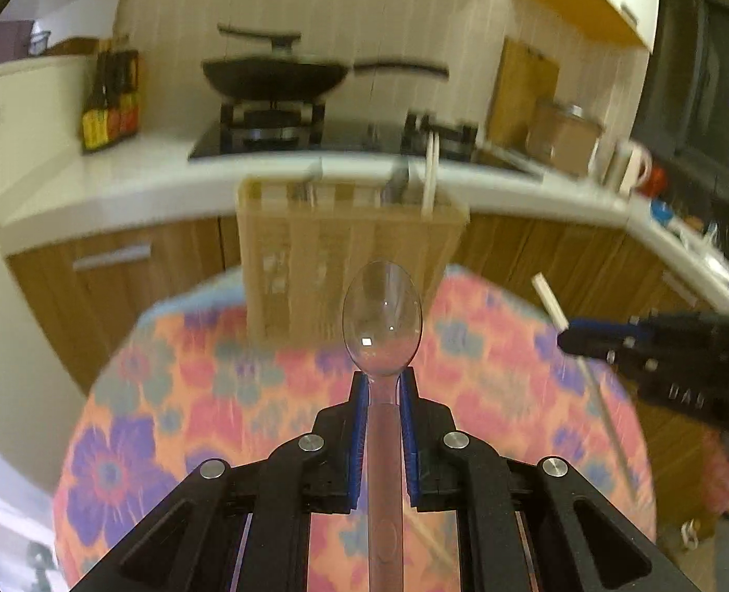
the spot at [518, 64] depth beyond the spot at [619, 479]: 66.7cm.
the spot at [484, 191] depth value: 50.2cm.
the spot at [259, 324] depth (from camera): 27.9cm.
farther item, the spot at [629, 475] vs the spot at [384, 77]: The spot at [384, 77].
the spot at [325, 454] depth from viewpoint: 7.7cm.
